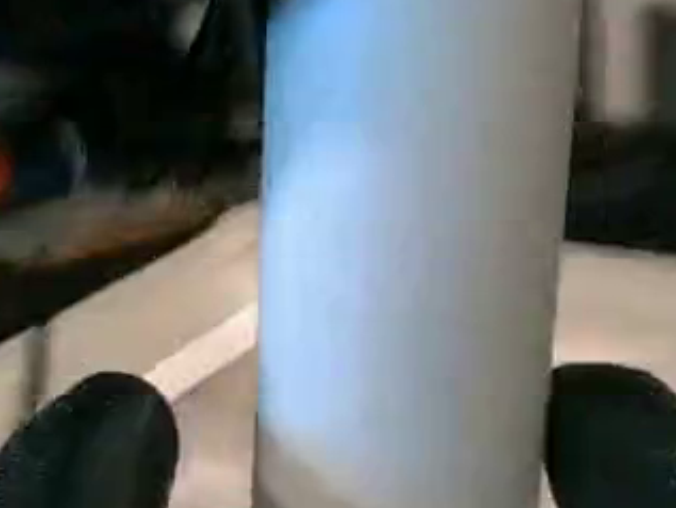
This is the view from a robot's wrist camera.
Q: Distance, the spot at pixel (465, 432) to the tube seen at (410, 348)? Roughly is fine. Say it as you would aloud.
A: one centimetre
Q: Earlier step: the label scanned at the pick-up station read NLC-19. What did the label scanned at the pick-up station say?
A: It read NLC-19.
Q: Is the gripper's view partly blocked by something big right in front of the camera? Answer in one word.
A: Yes
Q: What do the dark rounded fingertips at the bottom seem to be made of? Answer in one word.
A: Rubber
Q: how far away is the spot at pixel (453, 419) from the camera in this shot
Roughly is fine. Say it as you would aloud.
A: eight centimetres
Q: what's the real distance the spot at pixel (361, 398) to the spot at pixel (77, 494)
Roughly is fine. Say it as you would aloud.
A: three centimetres
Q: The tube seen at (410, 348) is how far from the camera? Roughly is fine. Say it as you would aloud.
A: eight centimetres
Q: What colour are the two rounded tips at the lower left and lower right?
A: The two rounded tips are black.
